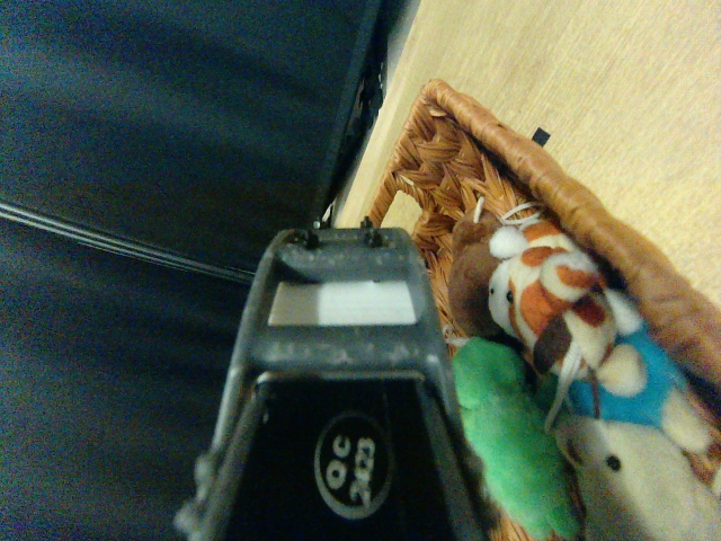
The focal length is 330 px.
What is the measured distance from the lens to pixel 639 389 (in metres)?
0.096

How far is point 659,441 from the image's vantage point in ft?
0.294

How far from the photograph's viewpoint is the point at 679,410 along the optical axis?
0.294 feet

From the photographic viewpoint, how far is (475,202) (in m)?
0.214
